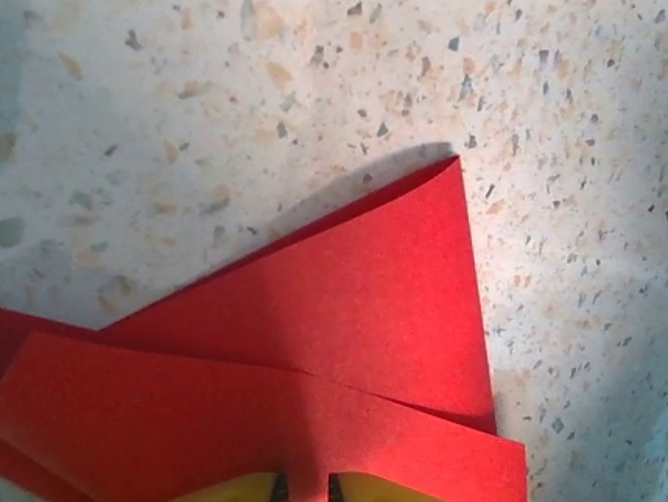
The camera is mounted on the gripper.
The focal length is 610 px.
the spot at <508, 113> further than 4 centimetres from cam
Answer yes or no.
Yes

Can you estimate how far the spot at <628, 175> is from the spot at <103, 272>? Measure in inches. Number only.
4.3

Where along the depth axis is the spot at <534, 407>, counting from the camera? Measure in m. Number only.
0.131

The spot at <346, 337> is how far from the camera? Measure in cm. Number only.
9.1

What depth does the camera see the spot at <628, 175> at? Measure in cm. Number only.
13.1

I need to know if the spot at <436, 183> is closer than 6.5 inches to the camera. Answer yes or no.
Yes

